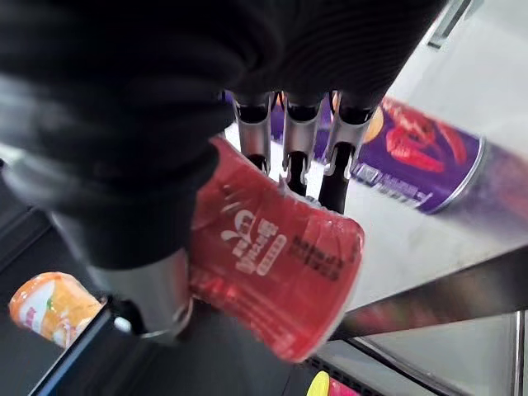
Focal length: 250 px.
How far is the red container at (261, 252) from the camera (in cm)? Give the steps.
Real size ≈ 4.8 cm
Edges: (226, 311), (297, 196)
Apparent size = √((297 - 226)² + (311 - 196)²) = 135 px
Distance from the camera = focal length × real size / apparent size = 250 × 4.8 / 135 = 8.9 cm
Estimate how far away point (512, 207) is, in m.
0.17
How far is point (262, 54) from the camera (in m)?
0.06
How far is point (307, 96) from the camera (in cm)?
10.6
